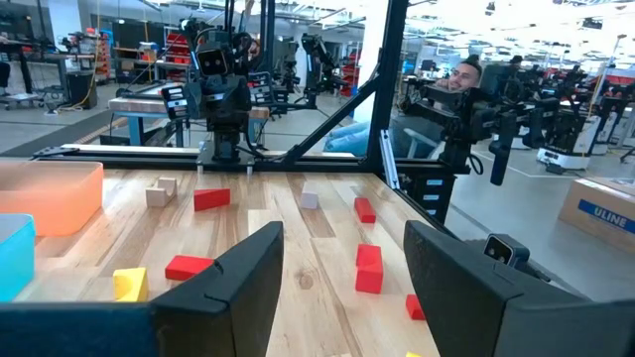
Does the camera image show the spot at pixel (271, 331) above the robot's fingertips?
No.

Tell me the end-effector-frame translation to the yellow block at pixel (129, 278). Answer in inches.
It's 8.0in to the left, 5.8in down and 6.8in forward in the gripper's frame.

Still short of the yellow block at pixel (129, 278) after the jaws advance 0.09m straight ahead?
Yes.

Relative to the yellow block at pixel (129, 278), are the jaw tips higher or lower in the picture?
The jaw tips are higher in the picture.

